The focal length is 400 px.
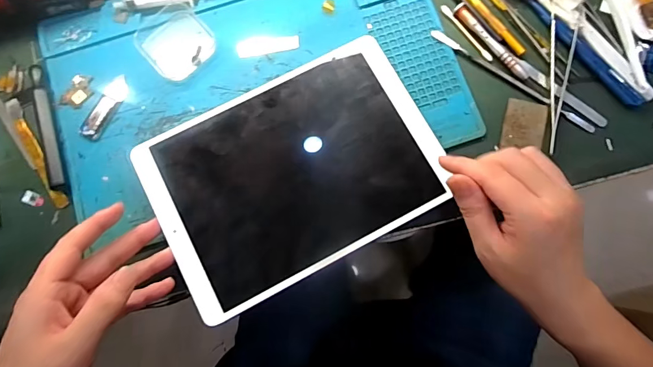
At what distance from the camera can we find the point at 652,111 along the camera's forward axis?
0.367 metres

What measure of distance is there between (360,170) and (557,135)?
178mm

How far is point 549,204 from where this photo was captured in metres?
0.265

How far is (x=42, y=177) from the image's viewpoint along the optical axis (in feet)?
1.212

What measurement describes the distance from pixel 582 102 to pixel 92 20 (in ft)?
1.581

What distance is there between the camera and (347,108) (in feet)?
1.198

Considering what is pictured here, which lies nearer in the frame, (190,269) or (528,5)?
(190,269)

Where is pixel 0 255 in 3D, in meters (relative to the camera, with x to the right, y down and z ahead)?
(-0.299, 0.066, 0.366)

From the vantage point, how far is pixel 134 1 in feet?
1.272

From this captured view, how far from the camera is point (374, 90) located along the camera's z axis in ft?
1.208

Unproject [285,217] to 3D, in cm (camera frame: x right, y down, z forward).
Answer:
(-3.6, 3.0, 34.7)

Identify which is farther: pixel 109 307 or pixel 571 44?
pixel 571 44

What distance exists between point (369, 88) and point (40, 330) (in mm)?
308

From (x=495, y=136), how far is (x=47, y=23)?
0.445 meters

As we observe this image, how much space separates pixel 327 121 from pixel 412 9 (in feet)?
0.472

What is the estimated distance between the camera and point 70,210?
369 millimetres

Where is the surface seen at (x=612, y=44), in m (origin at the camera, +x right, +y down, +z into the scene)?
(0.267, -0.130, 0.374)

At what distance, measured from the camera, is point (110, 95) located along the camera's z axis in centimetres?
38.6

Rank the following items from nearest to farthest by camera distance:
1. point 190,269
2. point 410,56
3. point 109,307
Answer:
point 109,307 < point 190,269 < point 410,56

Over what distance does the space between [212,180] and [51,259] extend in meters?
0.130

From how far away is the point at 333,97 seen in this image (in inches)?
14.54

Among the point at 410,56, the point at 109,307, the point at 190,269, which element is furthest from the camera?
the point at 410,56

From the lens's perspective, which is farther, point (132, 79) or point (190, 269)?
point (132, 79)
